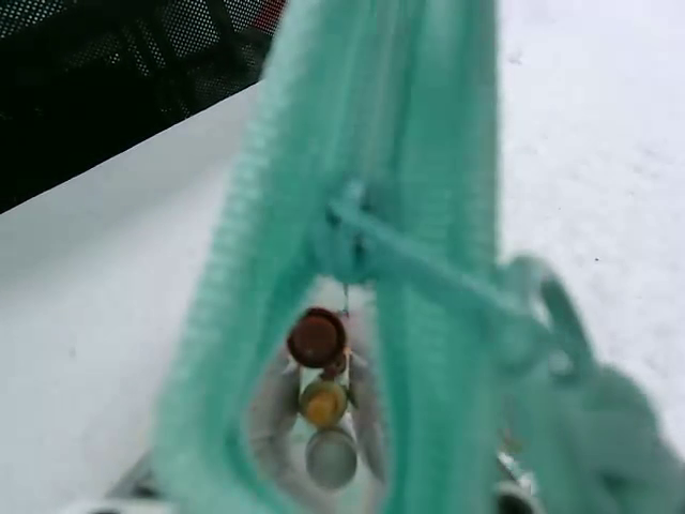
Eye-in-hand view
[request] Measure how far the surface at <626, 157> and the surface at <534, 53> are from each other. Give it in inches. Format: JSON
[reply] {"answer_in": 5.9}
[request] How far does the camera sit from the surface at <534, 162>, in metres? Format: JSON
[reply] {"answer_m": 0.333}
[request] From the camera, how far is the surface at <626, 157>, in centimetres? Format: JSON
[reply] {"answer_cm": 31.2}
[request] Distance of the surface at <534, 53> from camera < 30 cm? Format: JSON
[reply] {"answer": false}
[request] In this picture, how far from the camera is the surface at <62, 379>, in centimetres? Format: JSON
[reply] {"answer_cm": 31.4}
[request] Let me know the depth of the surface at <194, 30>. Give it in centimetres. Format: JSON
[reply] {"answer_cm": 53.4}
